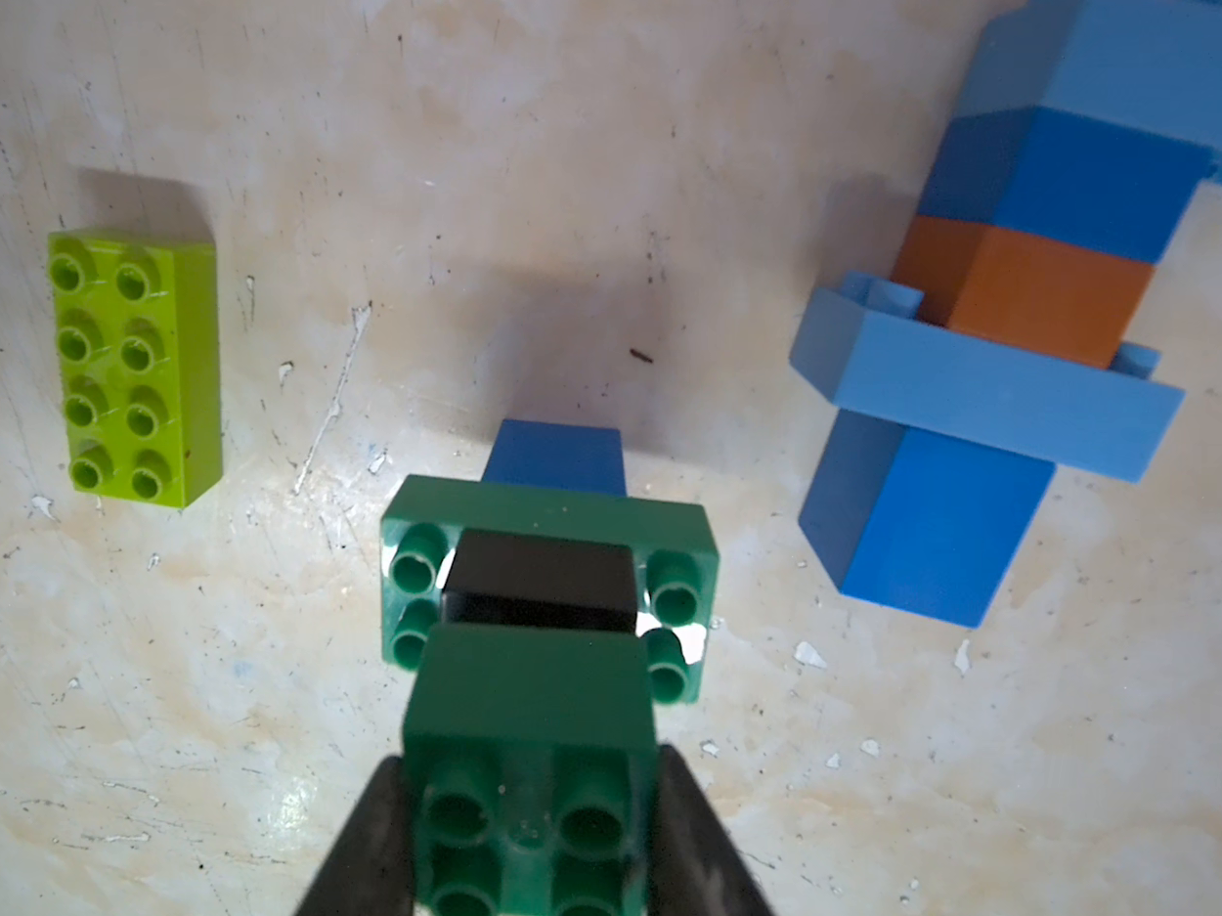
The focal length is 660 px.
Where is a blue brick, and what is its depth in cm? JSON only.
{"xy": [919, 511], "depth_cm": 14.0}
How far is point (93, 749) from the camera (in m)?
0.23
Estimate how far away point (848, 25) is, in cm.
14.3
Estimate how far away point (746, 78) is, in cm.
14.8
